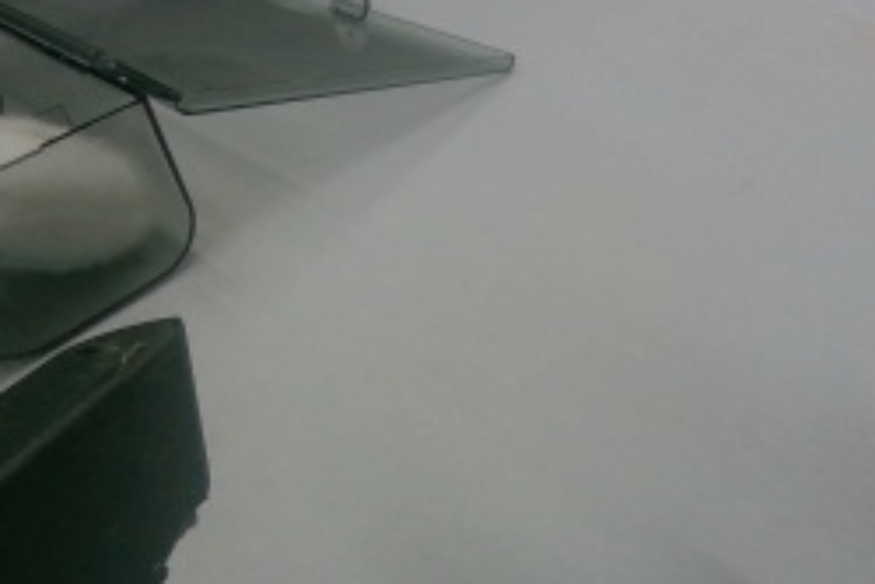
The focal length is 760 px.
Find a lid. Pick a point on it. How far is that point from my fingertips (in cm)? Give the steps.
Where the fingertips would meet: at (580, 390), depth ≈ 11.2 cm
Lid: at (215, 40), depth ≈ 29.8 cm
Forward = object depth - fingertip depth = 29.8 - 11.2 = 18.6 cm
Right of the fingertips ≈ -12.9 cm
Down from the fingertips ≈ -12.7 cm
Total distance = sqrt(forward^2 + right^2 + down^2) = sqrt(18.6^2 + (-12.9)^2 + (-12.7)^2) = 26.0 cm
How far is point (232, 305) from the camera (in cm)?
18.6
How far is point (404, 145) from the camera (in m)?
0.23
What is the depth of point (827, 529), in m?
0.13
